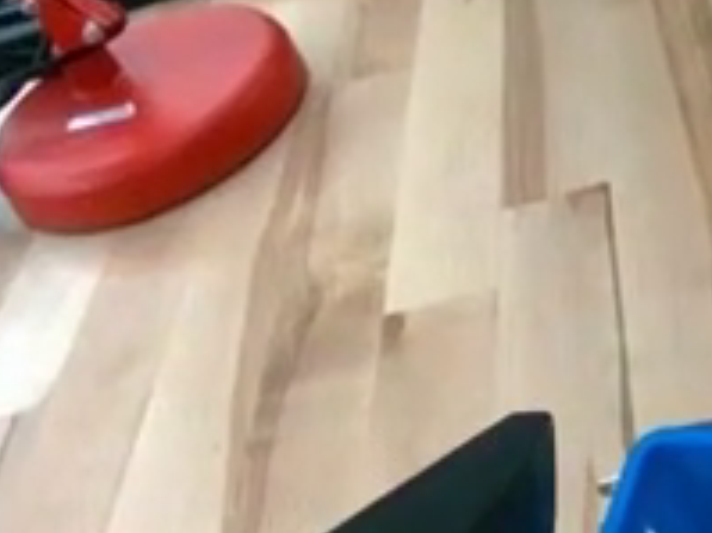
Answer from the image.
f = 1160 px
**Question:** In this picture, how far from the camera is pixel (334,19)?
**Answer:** 62.6 centimeters

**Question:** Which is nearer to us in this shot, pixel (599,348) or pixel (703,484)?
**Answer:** Pixel (703,484)

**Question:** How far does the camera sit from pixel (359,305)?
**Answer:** 44.2 centimeters

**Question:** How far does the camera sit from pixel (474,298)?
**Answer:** 41.8 centimeters

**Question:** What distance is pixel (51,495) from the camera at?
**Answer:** 43.5 centimeters

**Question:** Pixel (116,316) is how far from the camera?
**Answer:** 50.0 centimeters

